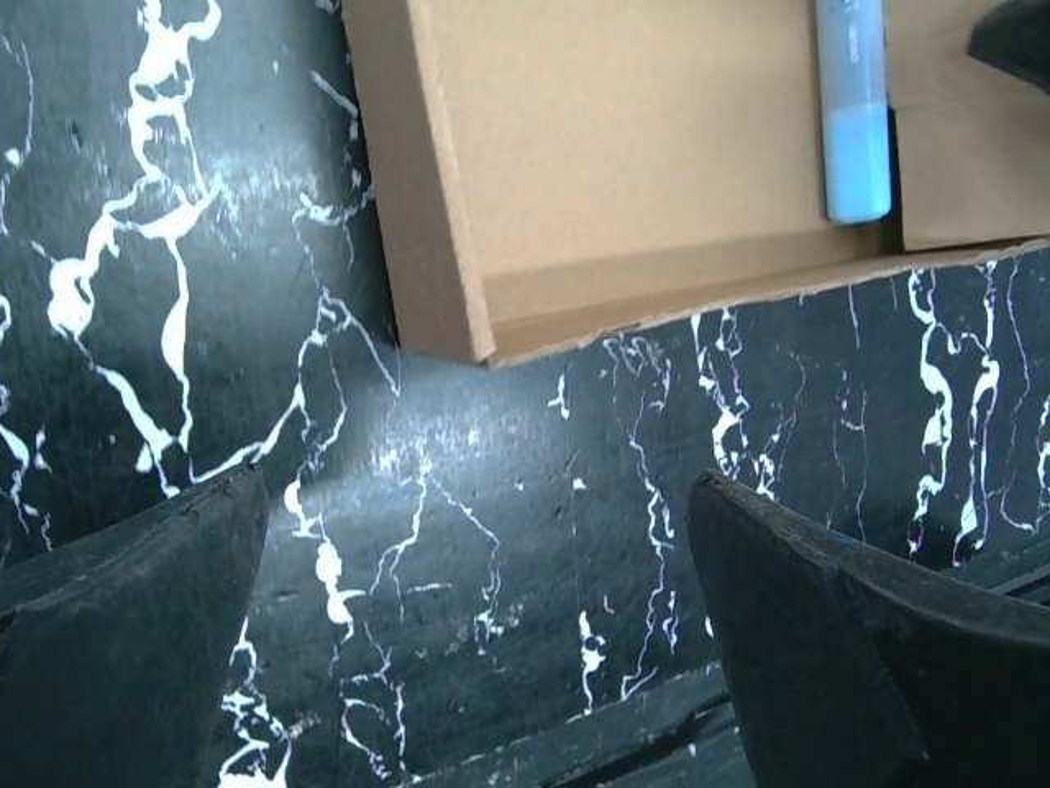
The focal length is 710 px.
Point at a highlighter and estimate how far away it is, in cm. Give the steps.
Pixel: (858, 58)
Edges: (822, 112), (887, 109)
Apparent size = √((887 - 822)² + (112 - 109)²) = 65 px
True size ≈ 2.5 cm
Distance = focal length · true size / apparent size = 710 · 2.5 / 65 = 27.3 cm
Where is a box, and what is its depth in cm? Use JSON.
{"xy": [593, 127], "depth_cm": 25.4}
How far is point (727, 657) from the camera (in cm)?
12.9
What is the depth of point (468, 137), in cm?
23.5
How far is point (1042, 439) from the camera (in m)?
0.402
